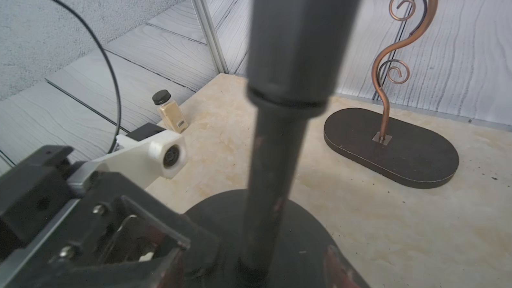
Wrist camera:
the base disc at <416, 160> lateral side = Right
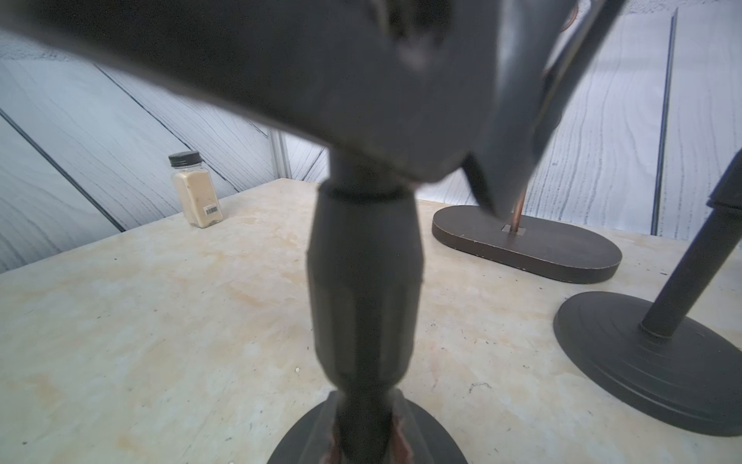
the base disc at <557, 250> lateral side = Right
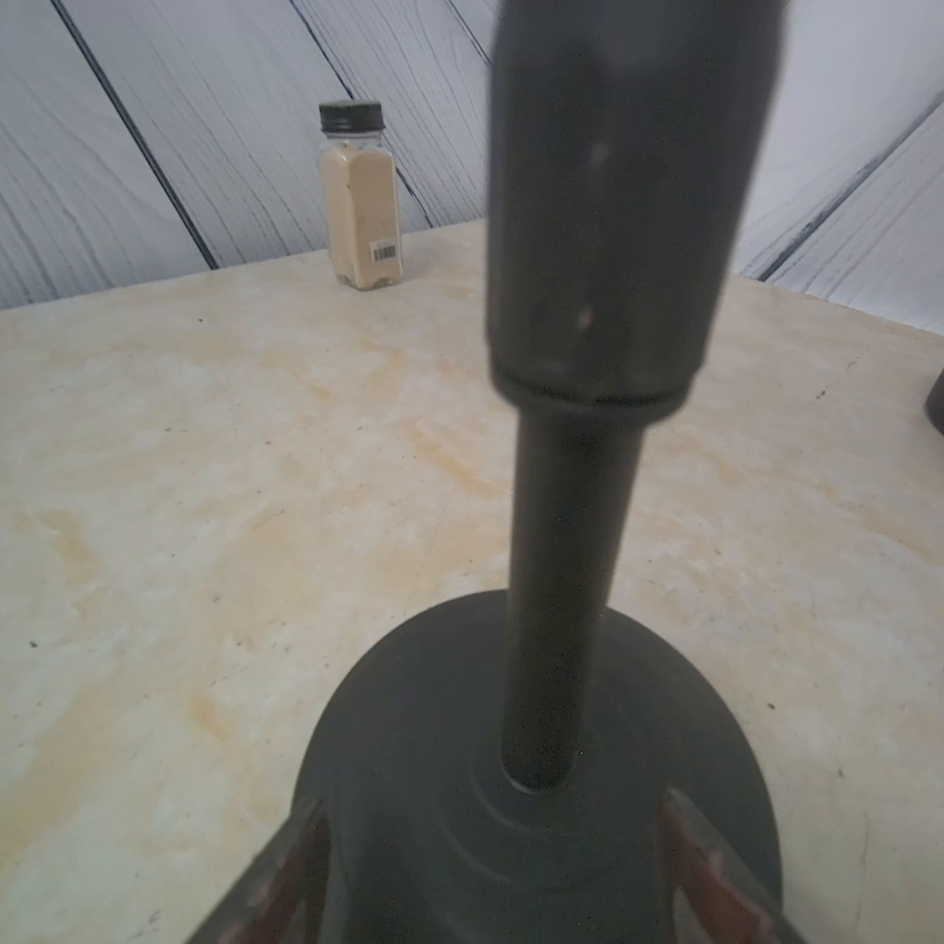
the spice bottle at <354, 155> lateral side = Left
